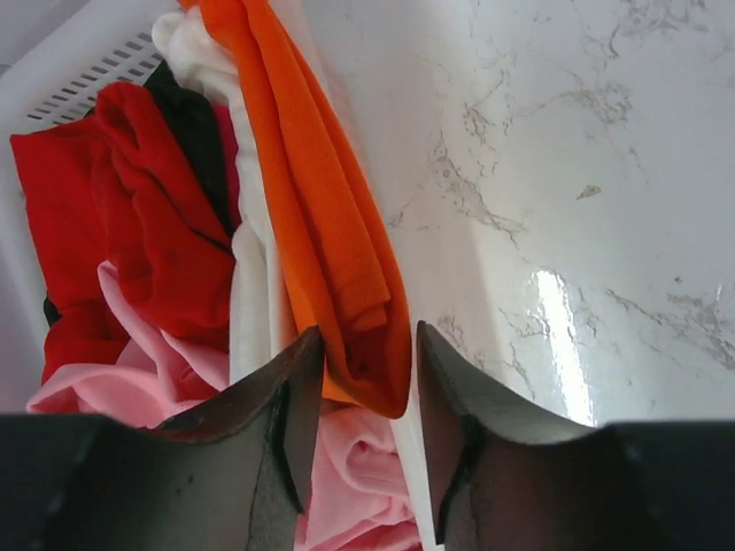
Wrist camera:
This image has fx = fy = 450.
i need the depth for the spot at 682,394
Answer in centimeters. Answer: 23.7
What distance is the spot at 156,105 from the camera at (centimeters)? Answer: 19.8
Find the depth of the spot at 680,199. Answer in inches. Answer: 8.5
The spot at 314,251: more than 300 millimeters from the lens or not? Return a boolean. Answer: False
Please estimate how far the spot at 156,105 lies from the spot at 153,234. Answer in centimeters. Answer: 6.0
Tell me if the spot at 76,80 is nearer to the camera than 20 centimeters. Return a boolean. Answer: False
